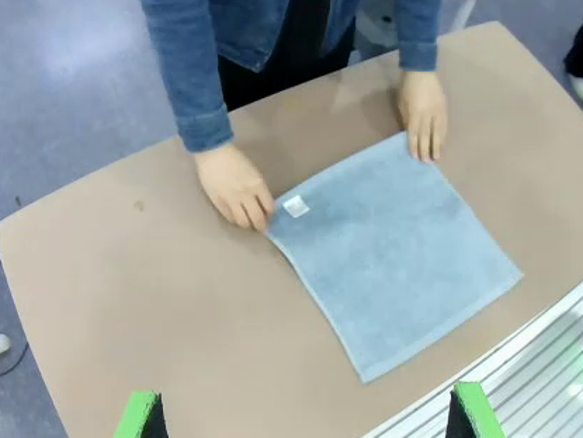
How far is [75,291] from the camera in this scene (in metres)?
0.757

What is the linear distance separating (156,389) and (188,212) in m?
0.292

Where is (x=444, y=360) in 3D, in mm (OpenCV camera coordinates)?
(238, 218, 748)

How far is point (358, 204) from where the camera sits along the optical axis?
2.826 feet

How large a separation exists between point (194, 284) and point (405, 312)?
33.3 centimetres

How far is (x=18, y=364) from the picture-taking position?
60.02 inches

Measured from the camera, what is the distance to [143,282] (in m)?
0.772

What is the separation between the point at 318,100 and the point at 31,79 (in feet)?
5.680

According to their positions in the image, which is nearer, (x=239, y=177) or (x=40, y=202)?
(x=239, y=177)

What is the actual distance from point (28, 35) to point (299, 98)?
6.456 ft

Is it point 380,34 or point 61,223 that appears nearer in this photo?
point 61,223

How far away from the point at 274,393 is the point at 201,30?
1.723 ft

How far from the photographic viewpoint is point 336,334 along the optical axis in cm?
75.6

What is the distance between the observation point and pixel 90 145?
6.345ft

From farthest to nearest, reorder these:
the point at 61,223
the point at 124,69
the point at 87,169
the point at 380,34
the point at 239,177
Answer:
the point at 124,69
the point at 87,169
the point at 380,34
the point at 61,223
the point at 239,177

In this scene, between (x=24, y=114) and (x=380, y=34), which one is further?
(x=24, y=114)

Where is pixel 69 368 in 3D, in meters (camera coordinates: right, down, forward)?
(-0.338, 0.220, 0.700)

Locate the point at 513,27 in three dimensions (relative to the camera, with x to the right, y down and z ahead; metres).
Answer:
(1.191, -1.065, 2.469)

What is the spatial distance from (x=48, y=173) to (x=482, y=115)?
1.613m

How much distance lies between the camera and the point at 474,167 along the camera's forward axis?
36.20 inches

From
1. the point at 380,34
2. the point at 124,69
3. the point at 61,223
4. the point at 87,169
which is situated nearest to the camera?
the point at 61,223

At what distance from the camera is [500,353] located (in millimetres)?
901

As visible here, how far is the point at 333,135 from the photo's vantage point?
0.925 m
